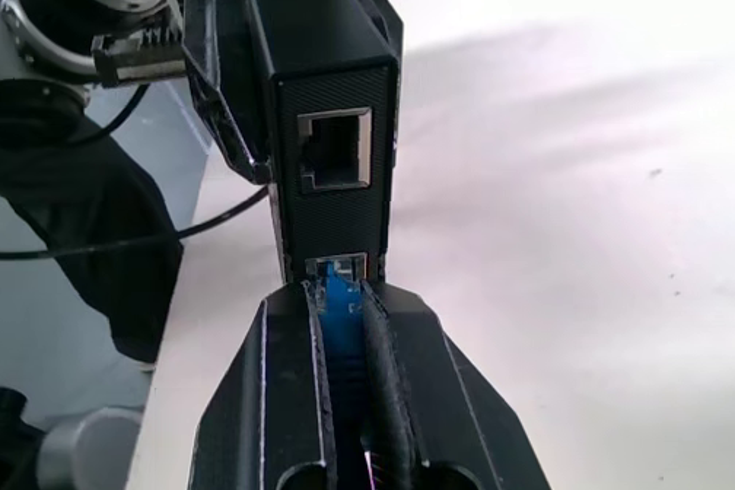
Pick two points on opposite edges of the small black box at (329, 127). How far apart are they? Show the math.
True size ≈ 2.0 cm
Endpoints: (270, 135), (396, 119)
Size in pixels = sqrt((396 - 270)^2 + (135 - 119)^2) = 127 px
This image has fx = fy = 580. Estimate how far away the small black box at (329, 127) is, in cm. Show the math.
Distance = focal length * true size / size in pixels = 580 * 2.0 / 127 = 9.1 cm
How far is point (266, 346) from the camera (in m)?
0.073
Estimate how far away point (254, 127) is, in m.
0.099
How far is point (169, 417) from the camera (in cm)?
26.4
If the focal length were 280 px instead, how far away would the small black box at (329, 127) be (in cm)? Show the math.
Distance = focal length * true size / size in pixels = 280 * 2.0 / 127 = 4.4 cm
